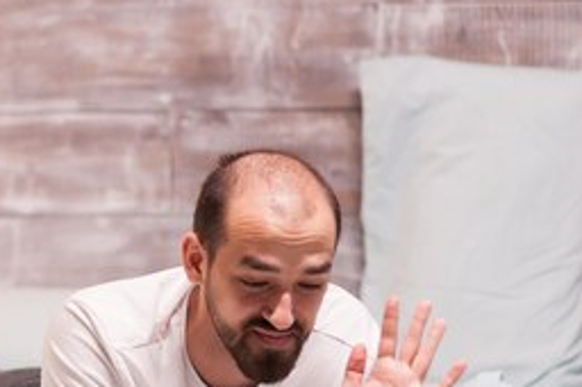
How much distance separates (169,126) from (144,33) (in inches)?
7.4

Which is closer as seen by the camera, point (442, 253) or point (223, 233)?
point (223, 233)

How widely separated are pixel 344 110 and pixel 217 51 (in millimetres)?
271

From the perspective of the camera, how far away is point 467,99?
3.16 meters

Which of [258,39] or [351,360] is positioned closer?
[351,360]

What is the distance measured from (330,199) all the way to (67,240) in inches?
65.1

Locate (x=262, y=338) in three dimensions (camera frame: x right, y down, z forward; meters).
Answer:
(-0.03, 0.14, 1.68)

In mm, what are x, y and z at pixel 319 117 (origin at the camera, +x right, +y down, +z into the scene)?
(54, -147, 3311)

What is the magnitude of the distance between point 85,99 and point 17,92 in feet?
0.45

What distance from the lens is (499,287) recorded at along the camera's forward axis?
3074 mm

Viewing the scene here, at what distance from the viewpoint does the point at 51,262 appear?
3323 mm

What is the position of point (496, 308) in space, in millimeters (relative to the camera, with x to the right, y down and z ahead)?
(363, 204, 3059)

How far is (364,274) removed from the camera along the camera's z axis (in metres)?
3.27

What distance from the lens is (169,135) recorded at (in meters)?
3.31

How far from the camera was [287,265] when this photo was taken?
167 centimetres

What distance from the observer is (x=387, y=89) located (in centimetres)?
322

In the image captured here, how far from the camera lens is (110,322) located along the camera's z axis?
1.82 metres

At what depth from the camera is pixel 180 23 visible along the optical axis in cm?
330

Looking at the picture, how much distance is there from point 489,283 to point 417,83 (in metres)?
0.41

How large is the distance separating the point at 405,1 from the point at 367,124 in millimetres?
262

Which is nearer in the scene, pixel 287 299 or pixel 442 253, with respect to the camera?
pixel 287 299
